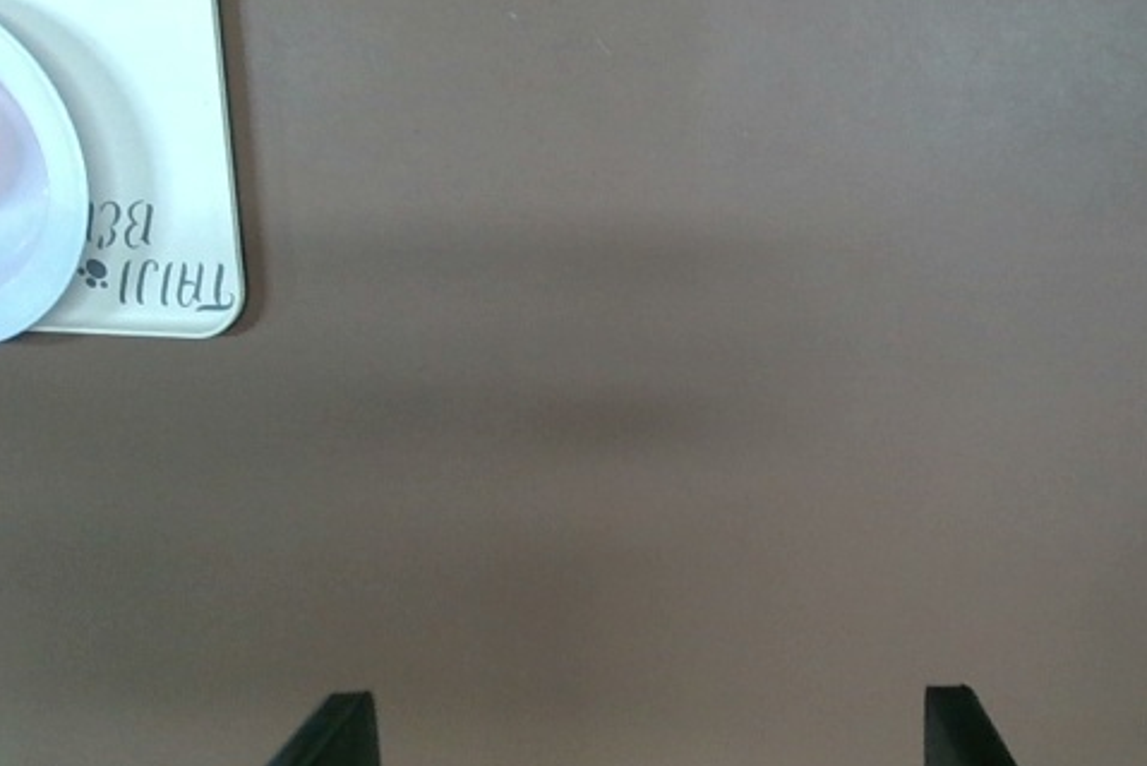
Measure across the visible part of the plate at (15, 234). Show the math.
True span ~ 18.7 cm
Edge pixels: (15, 39), (15, 334)
Span in the image = 334 - 39 = 295 px
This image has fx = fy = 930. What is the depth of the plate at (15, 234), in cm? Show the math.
Depth = focal length * true span / span in the image = 930 * 18.7 / 295 = 59.0 cm
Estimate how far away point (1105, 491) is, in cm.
56.5
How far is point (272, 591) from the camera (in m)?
0.644
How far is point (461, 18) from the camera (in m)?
0.541
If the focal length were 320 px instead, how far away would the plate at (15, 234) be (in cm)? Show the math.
Depth = focal length * true span / span in the image = 320 * 18.7 / 295 = 20.3 cm
